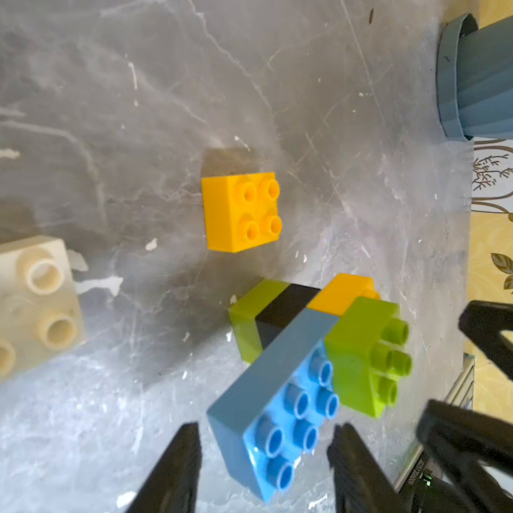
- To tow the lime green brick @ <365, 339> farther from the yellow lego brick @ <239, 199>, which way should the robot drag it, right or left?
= right
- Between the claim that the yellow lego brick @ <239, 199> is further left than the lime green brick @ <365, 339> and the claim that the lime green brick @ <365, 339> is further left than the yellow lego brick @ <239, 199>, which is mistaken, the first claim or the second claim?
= the second claim
